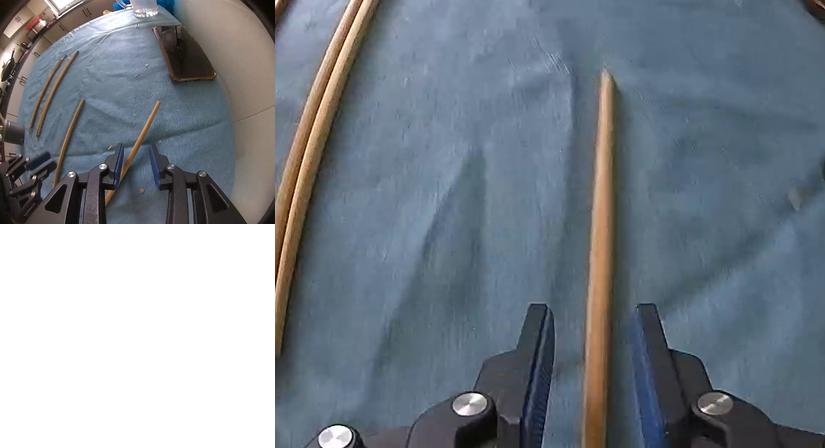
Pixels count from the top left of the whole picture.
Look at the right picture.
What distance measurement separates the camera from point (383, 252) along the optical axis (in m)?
0.150

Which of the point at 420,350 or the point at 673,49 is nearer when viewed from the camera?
the point at 420,350

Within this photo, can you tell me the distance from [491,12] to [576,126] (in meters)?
0.073

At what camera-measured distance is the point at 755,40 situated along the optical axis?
0.632 ft

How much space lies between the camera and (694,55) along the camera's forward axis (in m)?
0.186

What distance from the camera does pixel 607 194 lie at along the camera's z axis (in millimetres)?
158

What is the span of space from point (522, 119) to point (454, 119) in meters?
0.026

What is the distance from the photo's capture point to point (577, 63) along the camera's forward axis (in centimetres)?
18.0

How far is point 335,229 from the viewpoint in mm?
152

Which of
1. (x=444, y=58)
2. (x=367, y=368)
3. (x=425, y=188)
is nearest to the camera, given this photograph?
(x=367, y=368)

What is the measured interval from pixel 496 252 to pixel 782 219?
11.0cm

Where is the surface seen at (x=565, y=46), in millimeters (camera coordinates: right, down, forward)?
(6, -76, 183)

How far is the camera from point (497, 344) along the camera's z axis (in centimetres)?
14.1

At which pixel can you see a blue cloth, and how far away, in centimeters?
[467, 122], 16.9 centimeters

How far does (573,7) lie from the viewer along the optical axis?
0.192 m

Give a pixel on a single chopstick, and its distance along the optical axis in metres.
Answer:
(597, 267), 0.149 metres

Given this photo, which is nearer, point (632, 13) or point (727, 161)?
point (727, 161)

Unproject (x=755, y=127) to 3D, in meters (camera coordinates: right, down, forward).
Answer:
(0.087, -0.041, 0.174)

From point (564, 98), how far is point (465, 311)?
0.296 feet
